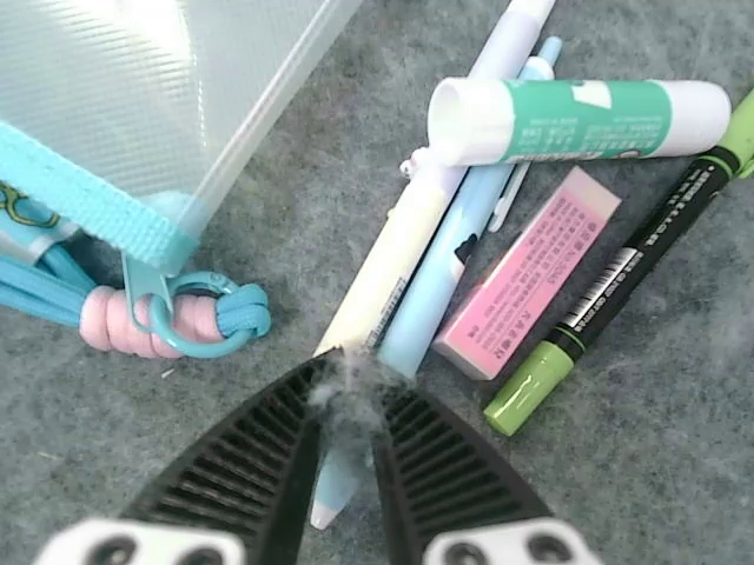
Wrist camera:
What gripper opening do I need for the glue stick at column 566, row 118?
That'd be about 1.9 centimeters.
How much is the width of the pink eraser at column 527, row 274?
That'd be about 1.7 centimeters.
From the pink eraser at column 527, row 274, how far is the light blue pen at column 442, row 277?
It comes to 2.1 centimeters.
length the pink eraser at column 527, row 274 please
That's around 6.0 centimeters.
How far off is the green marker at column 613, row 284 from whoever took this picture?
Maybe 14.3 centimeters.
